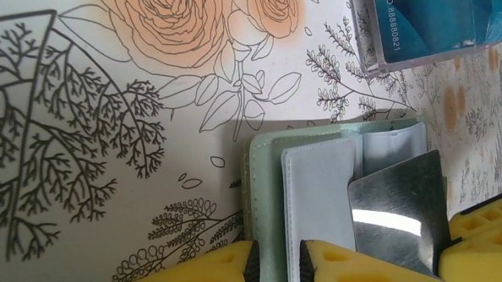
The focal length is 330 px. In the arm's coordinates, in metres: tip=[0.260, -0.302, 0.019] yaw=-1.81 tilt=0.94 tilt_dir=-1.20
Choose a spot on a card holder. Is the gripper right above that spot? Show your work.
Card holder: at (264, 176)
Where the gripper would land: (263, 249)
Gap right in the picture ≈ 0.002 m
Gap up in the picture ≈ 0.021 m
Picture right, in the arm's axes = (cos(yaw), sin(yaw)) = (cos(-1.81), sin(-1.81)) = (-0.237, -0.972)
Picture up, in the arm's axes = (-sin(yaw), cos(yaw)) = (0.972, -0.237)
Move = gap right × picture right + gap up × picture up = 0.002 × (-0.237, -0.972) + 0.021 × (0.972, -0.237) = (0.020, -0.007) m
Goal = tip + move = (0.260, -0.302) + (0.020, -0.007) = (0.280, -0.309) m
Length of the move = √(0.020² + (-0.007)²) = 0.021 m
Lined up (within 0.02 m)? 0.021 ≥ 0.02, so no
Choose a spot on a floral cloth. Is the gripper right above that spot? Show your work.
Floral cloth: at (127, 209)
Where the gripper would land: (263, 249)
Gap right in the picture ≈ -0.037 m
Gap up in the picture ≈ 0.017 m
Picture right, in the arm's axes = (cos(yaw), sin(yaw)) = (cos(-1.81), sin(-1.81)) = (-0.237, -0.972)
Picture up, in the arm's axes = (-sin(yaw), cos(yaw)) = (0.972, -0.237)
Move = gap right × picture right + gap up × picture up = -0.037 × (-0.237, -0.972) + 0.017 × (0.972, -0.237) = (0.025, 0.032) m
Goal = tip + move = (0.260, -0.302) + (0.025, 0.032) = (0.285, -0.270) m
Length of the move = √(0.025² + 0.032²) = 0.041 m
Lined up (within 0.02 m)? 0.041 ≥ 0.02, so no
